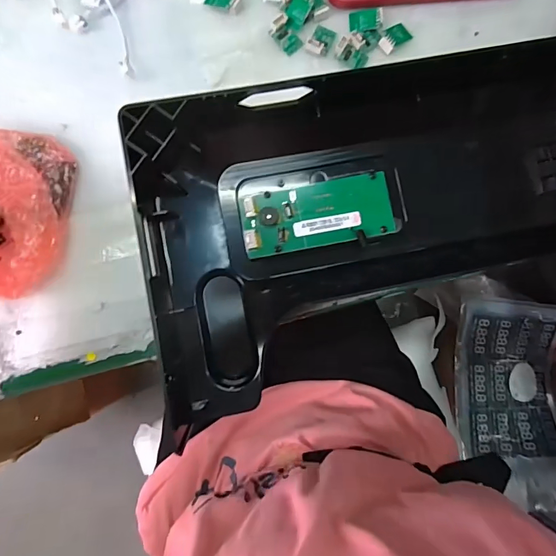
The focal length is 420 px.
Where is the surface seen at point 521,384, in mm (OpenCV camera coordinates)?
(517, 221, 891)

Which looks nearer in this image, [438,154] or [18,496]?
[438,154]

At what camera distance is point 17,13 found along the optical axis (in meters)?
0.310

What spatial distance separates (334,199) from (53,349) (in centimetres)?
22.5

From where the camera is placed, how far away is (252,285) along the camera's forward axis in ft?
0.994

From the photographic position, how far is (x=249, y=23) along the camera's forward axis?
32.0 centimetres

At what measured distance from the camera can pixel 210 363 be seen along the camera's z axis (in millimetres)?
293

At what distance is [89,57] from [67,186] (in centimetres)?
10.1

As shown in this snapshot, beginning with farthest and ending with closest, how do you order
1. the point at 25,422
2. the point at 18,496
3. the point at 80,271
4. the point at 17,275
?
the point at 18,496 → the point at 25,422 → the point at 80,271 → the point at 17,275

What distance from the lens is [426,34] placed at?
326mm

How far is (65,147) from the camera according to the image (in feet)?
1.000

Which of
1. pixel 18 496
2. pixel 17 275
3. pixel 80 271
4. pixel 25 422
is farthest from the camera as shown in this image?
pixel 18 496

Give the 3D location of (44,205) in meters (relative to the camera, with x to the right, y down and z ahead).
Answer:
(-0.157, -0.050, 0.279)

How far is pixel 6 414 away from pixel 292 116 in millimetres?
645

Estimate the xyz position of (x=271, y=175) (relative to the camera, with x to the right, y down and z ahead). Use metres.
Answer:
(-0.005, -0.079, 0.312)

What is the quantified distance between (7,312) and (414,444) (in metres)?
0.376

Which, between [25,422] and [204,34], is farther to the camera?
[25,422]

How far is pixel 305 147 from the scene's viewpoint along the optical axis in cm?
31.8

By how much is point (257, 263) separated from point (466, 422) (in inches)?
28.68

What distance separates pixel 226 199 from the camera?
0.995 ft

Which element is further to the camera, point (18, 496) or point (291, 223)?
point (18, 496)

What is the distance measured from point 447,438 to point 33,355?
1.349 ft

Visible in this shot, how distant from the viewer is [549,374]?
901 millimetres
